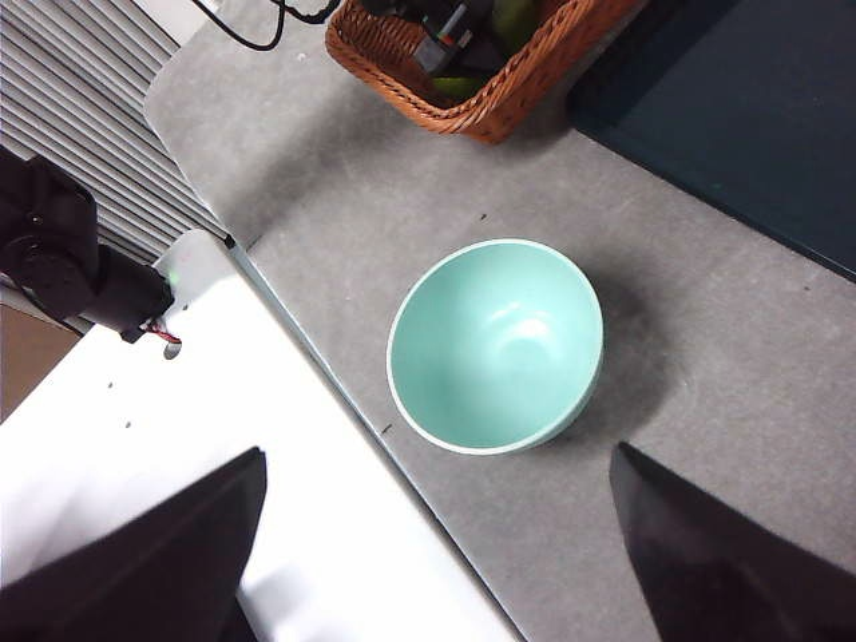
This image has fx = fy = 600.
Q1. Could you estimate how far the teal bowl near (x=495, y=344) is from the camera in meters? Just the number.
A1. 0.371

Q2. Is the teal bowl near (x=495, y=344) further left than the gripper is?
A2. No

